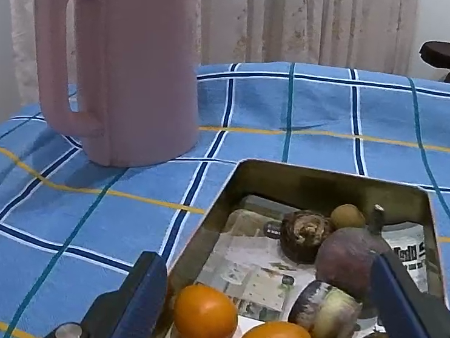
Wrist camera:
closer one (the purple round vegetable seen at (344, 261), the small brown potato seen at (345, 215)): the purple round vegetable
